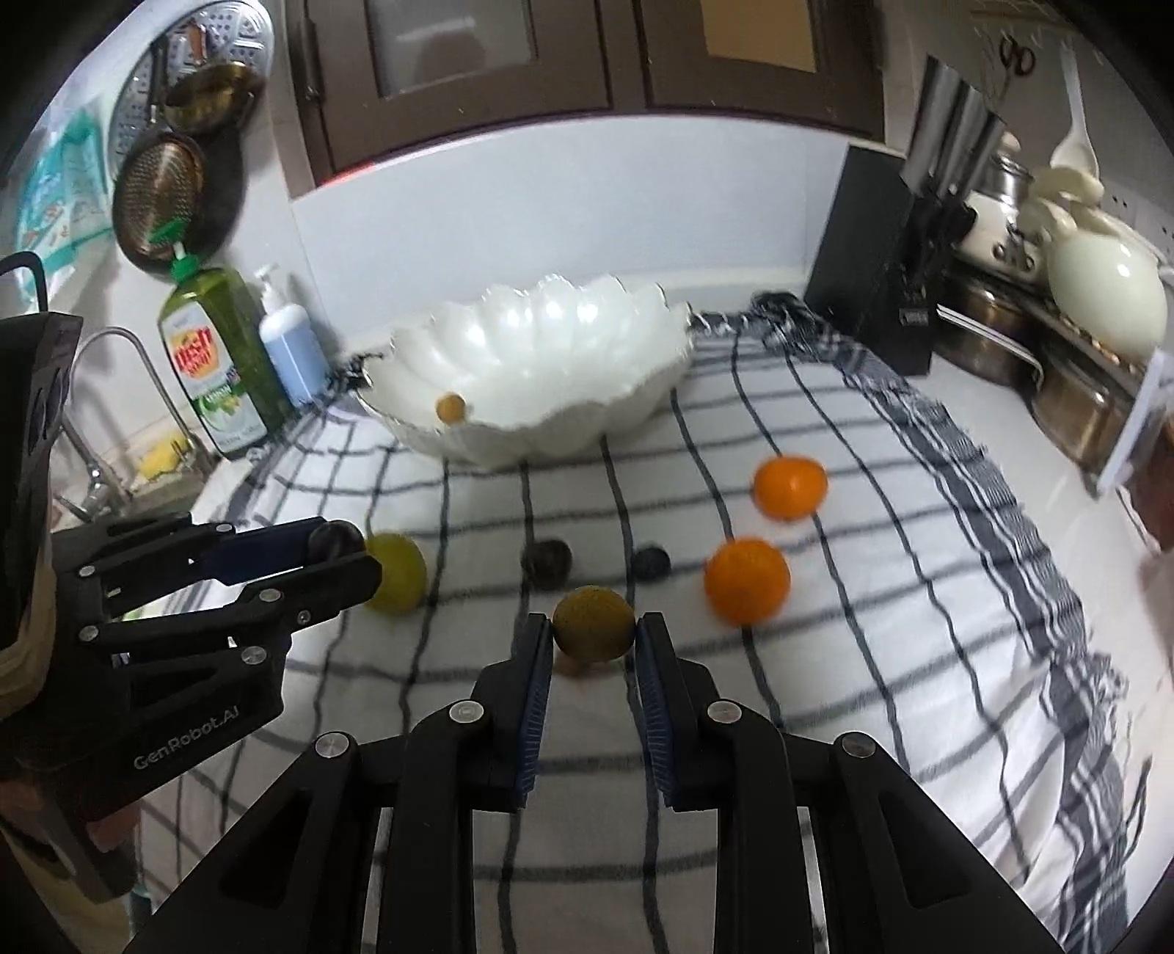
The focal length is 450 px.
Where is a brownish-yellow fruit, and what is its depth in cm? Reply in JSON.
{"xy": [593, 622], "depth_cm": 11.8}
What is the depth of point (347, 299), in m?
0.43
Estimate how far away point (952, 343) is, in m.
0.39
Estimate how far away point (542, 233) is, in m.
0.42
